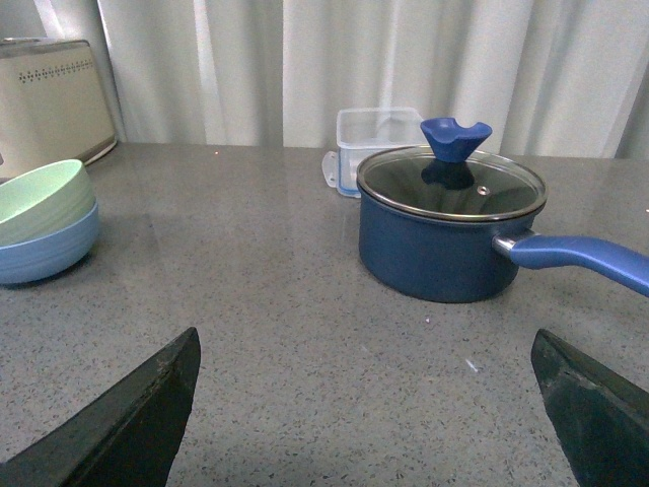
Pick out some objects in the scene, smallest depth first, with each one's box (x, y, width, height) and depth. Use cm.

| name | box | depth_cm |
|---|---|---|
| blue pot | [357, 147, 292, 155] | 31.3 |
| light green bowl | [0, 159, 95, 87] | 34.5 |
| blue bowl | [0, 201, 99, 84] | 35.9 |
| beige toaster | [0, 39, 117, 141] | 58.6 |
| clear plastic container | [322, 108, 105, 90] | 72.6 |

